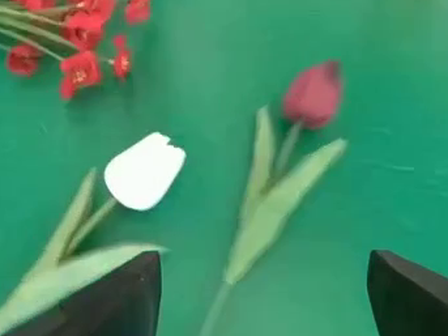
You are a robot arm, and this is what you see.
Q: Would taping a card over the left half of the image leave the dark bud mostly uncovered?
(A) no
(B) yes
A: (B) yes
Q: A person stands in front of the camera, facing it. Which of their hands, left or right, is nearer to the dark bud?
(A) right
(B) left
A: (B) left
